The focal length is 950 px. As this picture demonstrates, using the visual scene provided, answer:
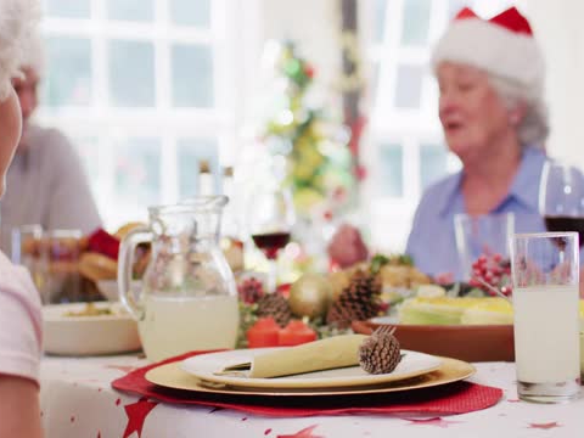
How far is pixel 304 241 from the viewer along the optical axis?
17.7 ft

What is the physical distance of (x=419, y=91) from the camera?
20.9 ft

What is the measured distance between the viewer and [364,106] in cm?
599

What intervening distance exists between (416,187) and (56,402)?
5428 millimetres

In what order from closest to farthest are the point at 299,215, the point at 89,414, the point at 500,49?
the point at 89,414, the point at 500,49, the point at 299,215

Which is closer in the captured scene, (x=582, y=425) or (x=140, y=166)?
(x=582, y=425)

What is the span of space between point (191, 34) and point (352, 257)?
146 inches

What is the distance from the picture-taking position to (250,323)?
1.42 meters

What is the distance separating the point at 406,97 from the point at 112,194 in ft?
6.88

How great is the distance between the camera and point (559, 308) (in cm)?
84

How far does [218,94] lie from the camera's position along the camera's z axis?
5813mm

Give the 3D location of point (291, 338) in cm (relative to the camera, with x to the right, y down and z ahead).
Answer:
(0, 16, 123)

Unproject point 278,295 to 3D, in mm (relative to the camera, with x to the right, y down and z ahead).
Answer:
(-21, 116, 1450)

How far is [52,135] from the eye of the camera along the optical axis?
3.29 meters

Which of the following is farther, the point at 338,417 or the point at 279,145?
the point at 279,145

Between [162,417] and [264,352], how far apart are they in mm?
173

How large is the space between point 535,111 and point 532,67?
0.42 ft

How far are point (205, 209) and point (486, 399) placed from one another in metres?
0.52

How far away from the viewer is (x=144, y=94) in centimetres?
566

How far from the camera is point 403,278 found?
1760mm

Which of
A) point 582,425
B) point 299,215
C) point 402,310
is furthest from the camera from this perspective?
point 299,215

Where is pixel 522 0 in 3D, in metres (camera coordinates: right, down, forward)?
(1.60, -1.51, 6.56)
